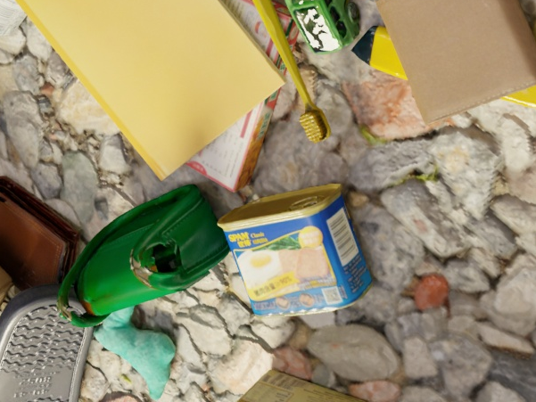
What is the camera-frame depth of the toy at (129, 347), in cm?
77.2
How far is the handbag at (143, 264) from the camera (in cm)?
68.2
